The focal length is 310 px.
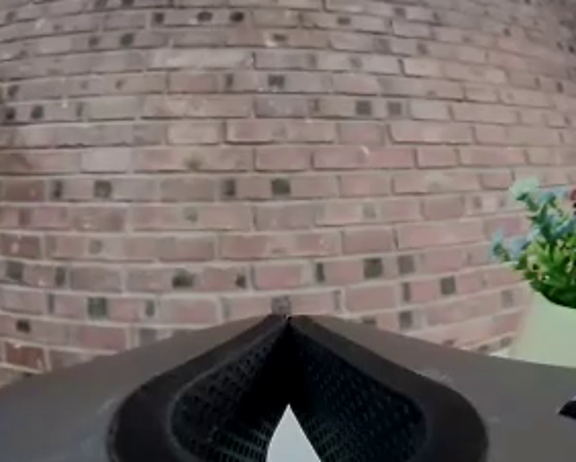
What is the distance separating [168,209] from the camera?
0.57 meters

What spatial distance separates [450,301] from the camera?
653 millimetres

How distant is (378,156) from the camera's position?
0.64 meters

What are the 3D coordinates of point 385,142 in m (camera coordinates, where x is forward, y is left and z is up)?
(0.638, -0.213, 0.188)

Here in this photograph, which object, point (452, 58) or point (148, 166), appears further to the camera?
point (452, 58)

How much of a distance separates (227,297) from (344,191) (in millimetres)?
310

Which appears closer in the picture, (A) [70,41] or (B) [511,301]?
(A) [70,41]

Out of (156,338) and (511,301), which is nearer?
(156,338)

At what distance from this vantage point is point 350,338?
9.2 centimetres

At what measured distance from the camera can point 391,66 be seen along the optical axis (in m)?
0.65

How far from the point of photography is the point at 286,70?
609 millimetres

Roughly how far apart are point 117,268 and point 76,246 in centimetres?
9.7

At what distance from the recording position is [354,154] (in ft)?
2.06

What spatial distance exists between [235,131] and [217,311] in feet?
1.16

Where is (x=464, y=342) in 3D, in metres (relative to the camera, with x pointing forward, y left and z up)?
(0.655, -0.396, -0.264)

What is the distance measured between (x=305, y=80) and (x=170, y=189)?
0.37m

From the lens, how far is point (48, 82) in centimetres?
53.1

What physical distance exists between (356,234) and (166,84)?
50.5cm

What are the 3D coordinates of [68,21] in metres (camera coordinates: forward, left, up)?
(0.533, 0.536, 0.481)

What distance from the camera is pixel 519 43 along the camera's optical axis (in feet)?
2.34

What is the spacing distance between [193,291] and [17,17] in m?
0.82
